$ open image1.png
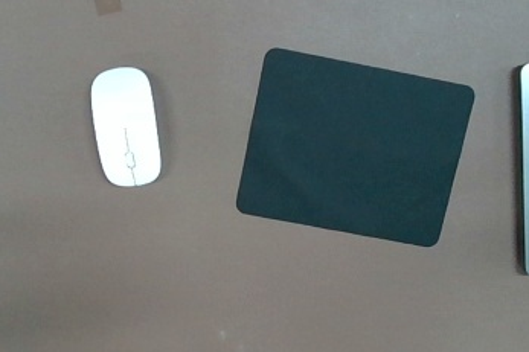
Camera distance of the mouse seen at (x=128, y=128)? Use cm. approximately 56.7 centimetres
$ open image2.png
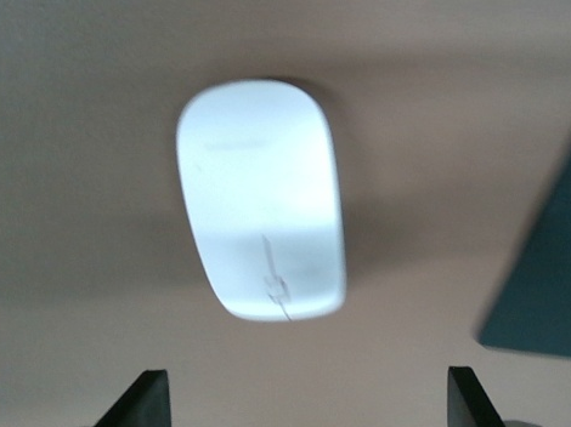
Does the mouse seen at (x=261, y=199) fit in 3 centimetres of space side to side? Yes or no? no
